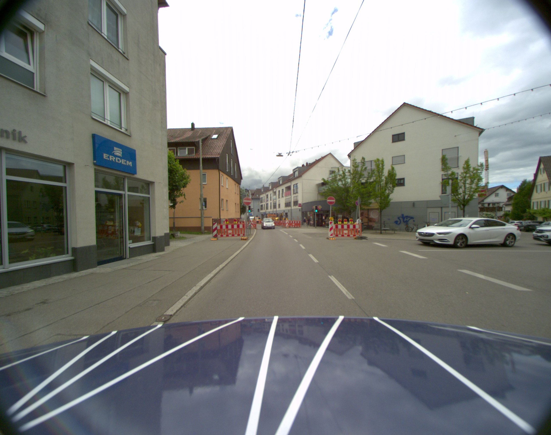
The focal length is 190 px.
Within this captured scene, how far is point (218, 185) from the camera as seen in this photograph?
820 inches

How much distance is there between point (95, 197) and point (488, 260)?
44.5 ft

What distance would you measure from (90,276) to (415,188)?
2836cm

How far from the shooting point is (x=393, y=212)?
24.3 metres

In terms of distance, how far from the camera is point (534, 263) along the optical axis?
6.64m

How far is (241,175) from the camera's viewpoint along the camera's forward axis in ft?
101

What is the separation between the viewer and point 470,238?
29.2 ft

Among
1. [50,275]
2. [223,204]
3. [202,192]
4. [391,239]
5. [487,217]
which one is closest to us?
[50,275]

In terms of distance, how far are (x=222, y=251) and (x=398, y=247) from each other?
30.3 ft

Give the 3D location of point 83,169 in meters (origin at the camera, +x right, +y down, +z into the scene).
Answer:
(-5.44, -1.41, 5.45)

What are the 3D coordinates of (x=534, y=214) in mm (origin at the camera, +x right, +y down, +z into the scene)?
(45867, -854, 34375)

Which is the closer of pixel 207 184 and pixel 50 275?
pixel 50 275

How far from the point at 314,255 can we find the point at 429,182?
21913 mm

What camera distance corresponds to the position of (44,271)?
4716mm

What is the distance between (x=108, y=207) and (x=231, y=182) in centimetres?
1609

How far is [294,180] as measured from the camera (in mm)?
45037

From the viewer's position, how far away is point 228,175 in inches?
938

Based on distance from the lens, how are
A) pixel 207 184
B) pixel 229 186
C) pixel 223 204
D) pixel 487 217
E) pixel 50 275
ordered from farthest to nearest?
pixel 487 217, pixel 229 186, pixel 223 204, pixel 207 184, pixel 50 275

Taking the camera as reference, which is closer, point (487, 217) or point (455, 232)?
point (455, 232)

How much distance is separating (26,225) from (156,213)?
8.58m

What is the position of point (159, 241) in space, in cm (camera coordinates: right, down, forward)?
(-501, 93, 828)

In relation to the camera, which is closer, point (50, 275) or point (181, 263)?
point (50, 275)

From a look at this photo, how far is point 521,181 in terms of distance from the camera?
38803 mm
